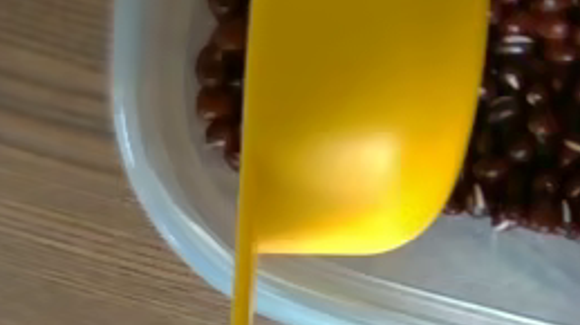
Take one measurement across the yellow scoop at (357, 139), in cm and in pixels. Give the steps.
Actual size ≈ 3.3 cm
Edge pixels: (244, 129), (465, 149)
Apparent size = √((465 − 244)² + (149 − 129)²) = 222 px
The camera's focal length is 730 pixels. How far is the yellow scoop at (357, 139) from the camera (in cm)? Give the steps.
Distance from the camera = focal length × actual size / apparent size = 730 × 3.3 / 222 = 10.9 cm
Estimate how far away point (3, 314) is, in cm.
22.7
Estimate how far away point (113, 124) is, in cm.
19.7
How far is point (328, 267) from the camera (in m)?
0.20
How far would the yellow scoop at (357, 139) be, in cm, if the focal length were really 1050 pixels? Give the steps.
Distance from the camera = focal length × actual size / apparent size = 1050 × 3.3 / 222 = 15.6 cm
